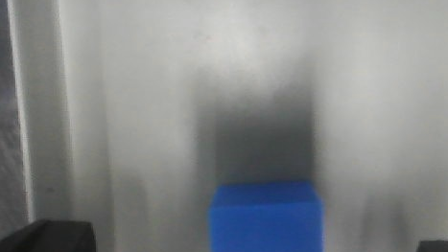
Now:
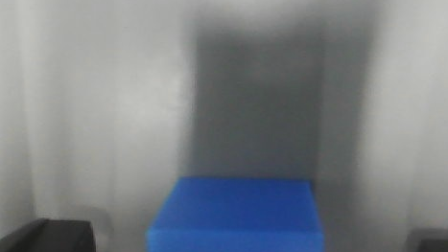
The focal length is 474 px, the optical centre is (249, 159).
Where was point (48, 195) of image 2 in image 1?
[125, 205]
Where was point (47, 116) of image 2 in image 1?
[126, 148]
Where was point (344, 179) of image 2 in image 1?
[336, 181]
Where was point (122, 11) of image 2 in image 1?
[178, 74]
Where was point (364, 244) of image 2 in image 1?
[354, 229]
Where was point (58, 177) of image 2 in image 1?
[133, 191]
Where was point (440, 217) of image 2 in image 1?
[407, 204]
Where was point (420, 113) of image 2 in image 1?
[384, 131]
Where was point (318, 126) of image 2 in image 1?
[314, 143]
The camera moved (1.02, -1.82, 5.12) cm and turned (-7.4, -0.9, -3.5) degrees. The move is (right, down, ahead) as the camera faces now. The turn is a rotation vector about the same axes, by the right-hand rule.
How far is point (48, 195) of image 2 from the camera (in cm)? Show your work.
Same point in image 1: (125, 205)
Lens distortion: small
Without the rotation = (125, 205) rotated by (7.4, 0.9, 3.5) degrees = (133, 136)
Disparity in x = 133 - 48 = 85 px
Pixels from centre = 133 - 249 = -116 px
Depth = (focal length * move right - pixels from centre * move ahead) / disparity = (474 * 1.02 - (-116) * 5.12) / 85 = (483.48 - (-593.92)) / 85 = 1077.4 / 85 = 12.7 cm
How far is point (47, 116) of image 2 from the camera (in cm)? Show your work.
Same point in image 1: (126, 148)
Lens distortion: small
Without the rotation = (126, 148) rotated by (7.4, 0.9, 3.5) degrees = (135, 79)
Disparity in x = 135 - 47 = 88 px
Pixels from centre = 135 - 249 = -114 px
Depth = (focal length * move right - pixels from centre * move ahead) / disparity = (474 * 1.02 - (-114) * 5.12) / 88 = (483.48 - (-583.68)) / 88 = 1067.16 / 88 = 12.1 cm
